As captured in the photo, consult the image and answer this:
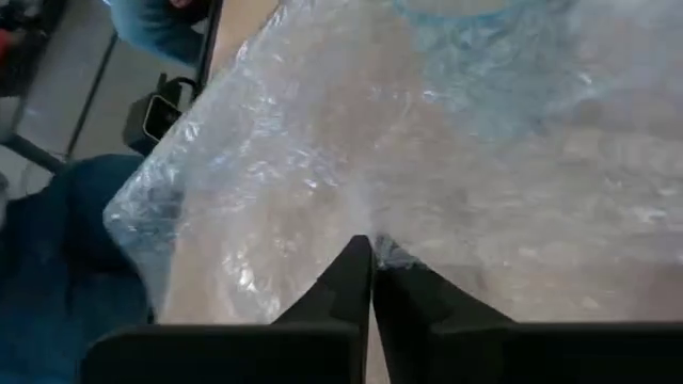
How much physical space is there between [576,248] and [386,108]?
0.424ft

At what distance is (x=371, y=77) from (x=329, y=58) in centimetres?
3.8

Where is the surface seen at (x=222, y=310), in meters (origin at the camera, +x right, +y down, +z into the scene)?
(-0.079, 0.078, 0.228)

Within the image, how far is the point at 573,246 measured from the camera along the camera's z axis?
169 millimetres

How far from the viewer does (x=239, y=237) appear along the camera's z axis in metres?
0.243

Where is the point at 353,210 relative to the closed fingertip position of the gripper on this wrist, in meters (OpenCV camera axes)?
(-0.003, -0.008, 0.097)

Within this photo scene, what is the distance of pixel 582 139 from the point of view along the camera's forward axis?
7.06 inches

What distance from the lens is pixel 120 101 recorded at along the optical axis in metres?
1.841

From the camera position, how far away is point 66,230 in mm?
580

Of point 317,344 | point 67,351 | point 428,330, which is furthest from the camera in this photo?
point 67,351

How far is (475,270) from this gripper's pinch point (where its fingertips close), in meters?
0.095

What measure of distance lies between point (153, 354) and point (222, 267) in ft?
0.722

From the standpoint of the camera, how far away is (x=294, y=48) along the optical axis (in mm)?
258

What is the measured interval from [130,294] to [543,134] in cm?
59.5

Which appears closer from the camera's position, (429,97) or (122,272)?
(429,97)

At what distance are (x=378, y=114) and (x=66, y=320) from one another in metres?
0.578

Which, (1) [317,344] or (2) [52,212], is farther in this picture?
(2) [52,212]

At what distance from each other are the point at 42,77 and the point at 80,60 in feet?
1.132

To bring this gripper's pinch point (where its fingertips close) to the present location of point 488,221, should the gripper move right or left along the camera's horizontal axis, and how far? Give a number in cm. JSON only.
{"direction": "right", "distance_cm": 6.7}

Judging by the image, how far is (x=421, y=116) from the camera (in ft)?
0.689

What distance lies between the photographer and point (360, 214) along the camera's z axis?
0.667 feet

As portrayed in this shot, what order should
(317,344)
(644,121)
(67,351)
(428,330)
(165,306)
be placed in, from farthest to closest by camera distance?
(67,351), (165,306), (644,121), (428,330), (317,344)

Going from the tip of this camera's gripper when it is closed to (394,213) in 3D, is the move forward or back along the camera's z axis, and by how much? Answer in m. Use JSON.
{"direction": "forward", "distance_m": 0.087}

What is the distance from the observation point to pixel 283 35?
26.3 centimetres

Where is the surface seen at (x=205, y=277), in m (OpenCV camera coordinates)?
(-0.097, 0.060, 0.245)

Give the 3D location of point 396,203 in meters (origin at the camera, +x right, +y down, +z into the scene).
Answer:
(0.031, 0.006, 0.197)

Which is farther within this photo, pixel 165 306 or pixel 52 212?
pixel 52 212
